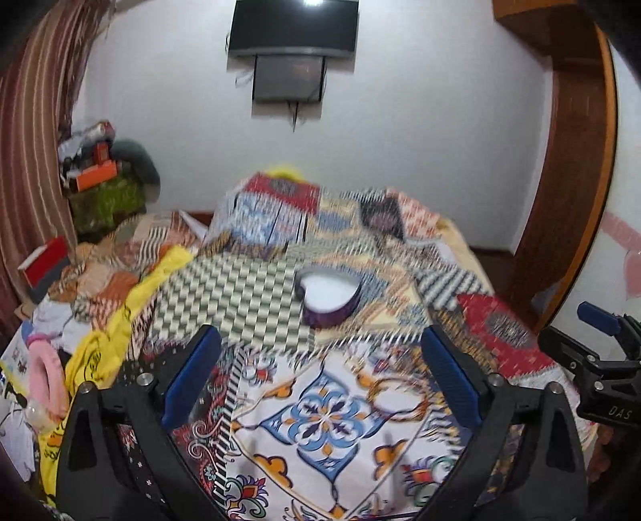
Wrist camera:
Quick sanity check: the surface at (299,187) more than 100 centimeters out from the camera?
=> No
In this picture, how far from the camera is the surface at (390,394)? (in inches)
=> Approximately 8.1 inches
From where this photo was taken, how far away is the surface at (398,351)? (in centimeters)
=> Approximately 26.6 centimeters
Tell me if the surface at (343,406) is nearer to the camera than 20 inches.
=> Yes
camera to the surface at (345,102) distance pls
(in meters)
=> Approximately 1.259 meters
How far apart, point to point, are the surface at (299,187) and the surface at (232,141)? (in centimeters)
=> Approximately 84.6 centimeters
